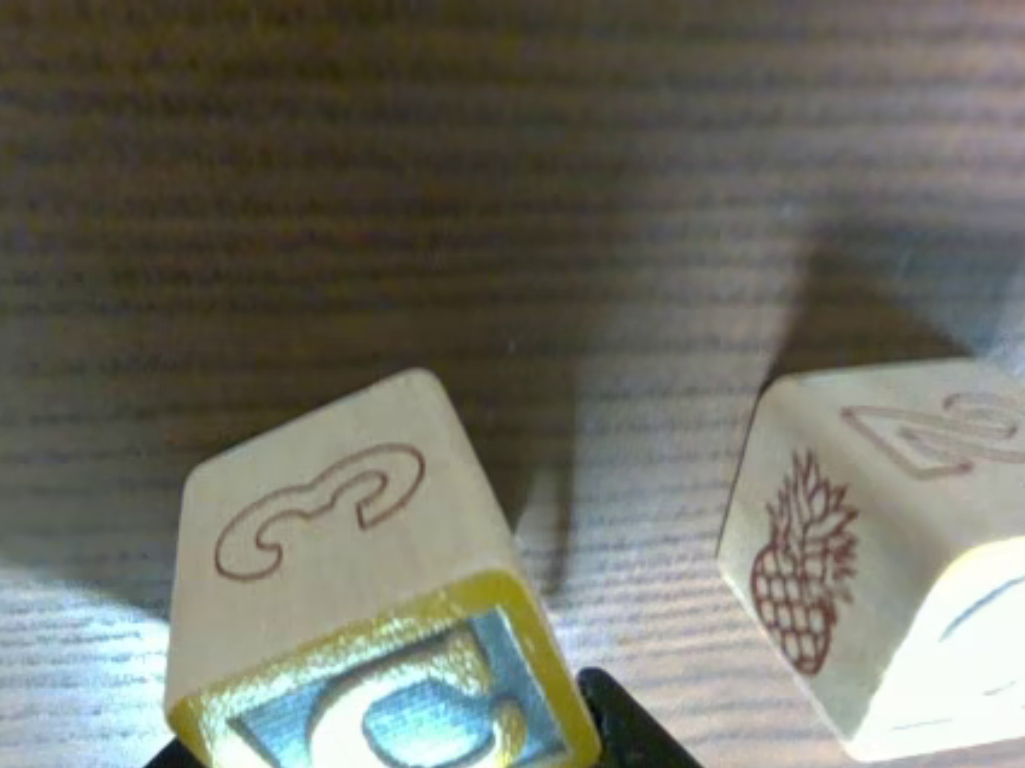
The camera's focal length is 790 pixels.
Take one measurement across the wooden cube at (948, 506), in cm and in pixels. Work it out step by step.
Actual size ~ 4.1 cm
Endpoints: (932, 362), (974, 741)
Apparent size = sqrt((974 - 932)**2 + (741 - 362)**2) = 381 px
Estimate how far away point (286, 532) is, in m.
0.069
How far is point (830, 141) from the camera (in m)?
0.076
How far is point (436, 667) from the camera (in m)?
0.062
